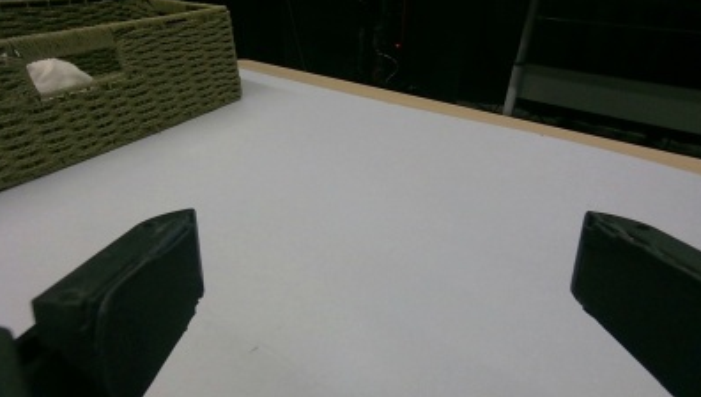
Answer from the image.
1. Need the closer of pixel x=154, y=13 and pixel x=328, y=261 to the camera. Tell me briefly.
Going with pixel x=328, y=261.
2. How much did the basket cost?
Can't tell from the photo.
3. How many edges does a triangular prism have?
A triangular prism has nine edges.
4. Distance of pixel x=170, y=6 from the lens, in centimeters? Tell me briefly.
Looks like 54.1 cm.
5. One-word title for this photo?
Tabletop
6. How far away from the viewer does the green woven basket at pixel x=154, y=61 sit, in centimeters? Tell me briefly.
Roughly 42.7 cm from the viewpoint.
7. Distance between pixel x=328, y=261 and the green woven basket at pixel x=154, y=61 please
Report lengths in centimeters. Tell me briefly.
approx 32.1 cm
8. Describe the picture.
Two dark gripper fingers are open above a white tabletop, with a green woven basket holding something white at the upper left.
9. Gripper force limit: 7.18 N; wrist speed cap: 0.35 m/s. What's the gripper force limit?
7.18 N
